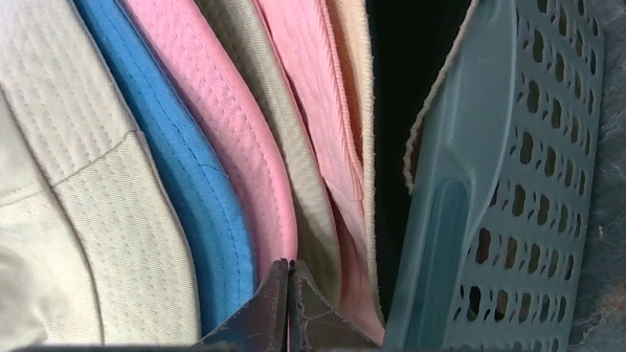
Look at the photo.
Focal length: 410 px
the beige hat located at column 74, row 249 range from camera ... 160 mm
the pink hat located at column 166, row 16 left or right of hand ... left
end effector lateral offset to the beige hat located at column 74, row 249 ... left: 84 mm
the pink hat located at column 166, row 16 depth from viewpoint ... 125 mm
